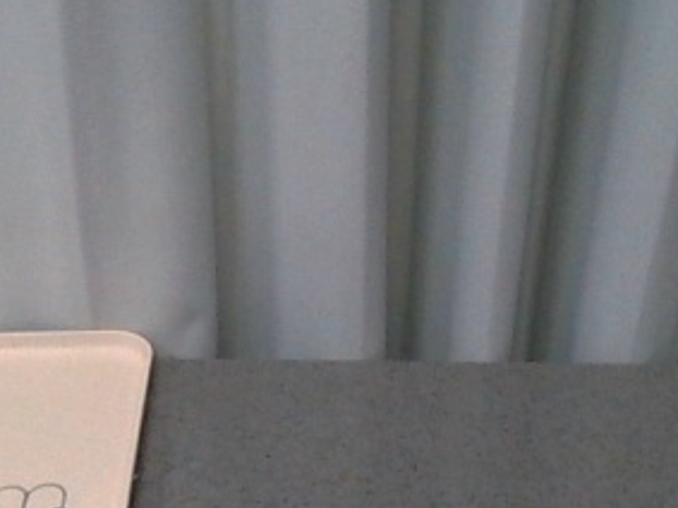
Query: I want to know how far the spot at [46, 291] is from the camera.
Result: The picture puts the spot at [46, 291] at a depth of 67.0 cm.
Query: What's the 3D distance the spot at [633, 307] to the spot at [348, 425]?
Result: The 3D distance between the spot at [633, 307] and the spot at [348, 425] comes to 22.9 cm.
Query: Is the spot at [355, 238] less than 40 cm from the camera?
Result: Nope.
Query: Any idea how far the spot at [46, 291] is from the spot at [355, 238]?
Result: The real-world distance between the spot at [46, 291] and the spot at [355, 238] is approximately 22.2 cm.
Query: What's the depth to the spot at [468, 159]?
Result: Along the camera's viewing axis, the spot at [468, 159] is 65.1 cm out.
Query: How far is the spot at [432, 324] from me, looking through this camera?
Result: The camera sees the spot at [432, 324] at a depth of 70.9 cm.
